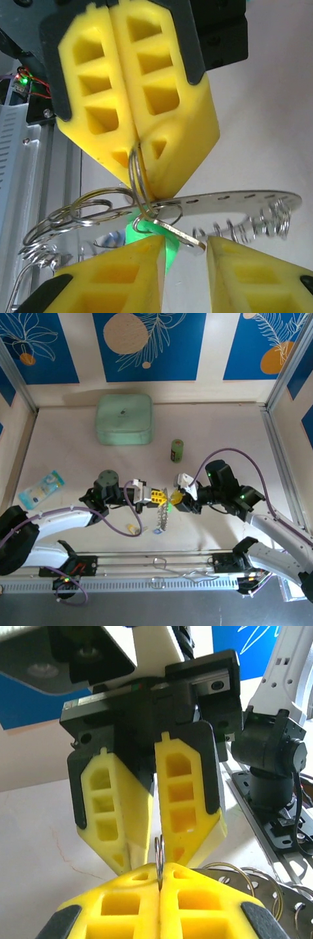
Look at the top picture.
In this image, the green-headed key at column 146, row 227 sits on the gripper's left.
